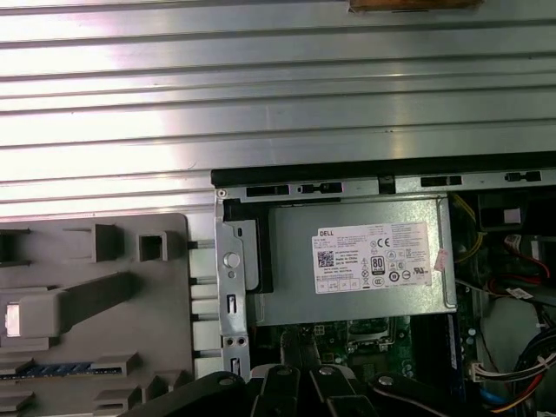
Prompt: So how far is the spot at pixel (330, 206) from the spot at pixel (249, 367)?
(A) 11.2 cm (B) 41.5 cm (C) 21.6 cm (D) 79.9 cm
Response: (A)

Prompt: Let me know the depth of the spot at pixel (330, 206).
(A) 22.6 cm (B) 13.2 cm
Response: (A)

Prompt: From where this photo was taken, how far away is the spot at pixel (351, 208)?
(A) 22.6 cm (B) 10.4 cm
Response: (A)

